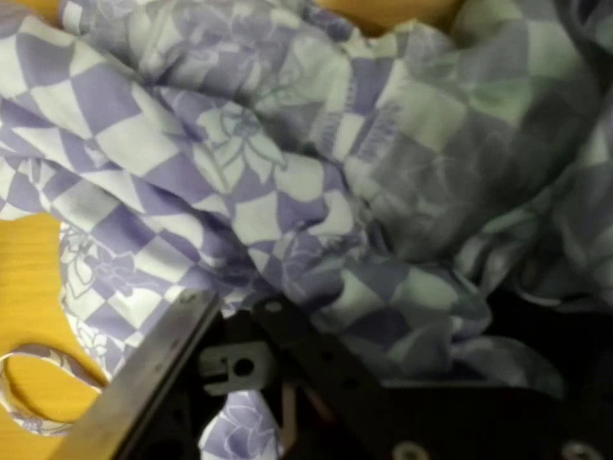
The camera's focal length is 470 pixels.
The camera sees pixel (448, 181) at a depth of 0.137 meters.
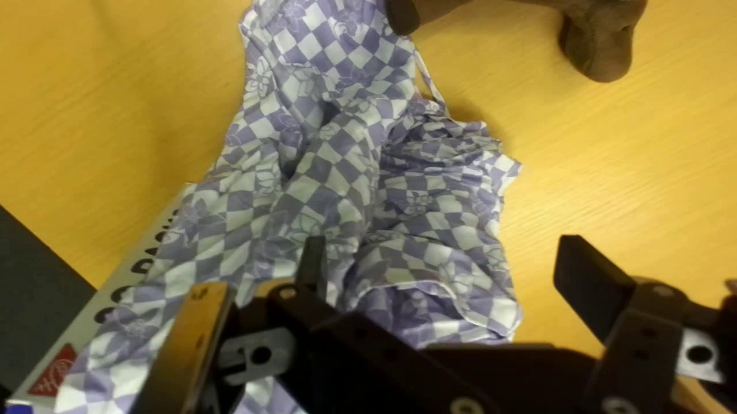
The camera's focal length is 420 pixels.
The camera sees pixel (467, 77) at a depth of 0.343 meters.
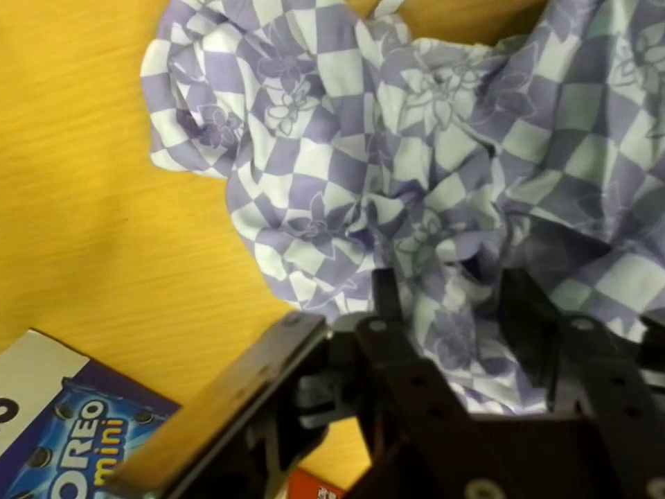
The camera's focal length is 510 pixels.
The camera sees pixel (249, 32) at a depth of 0.216 meters.
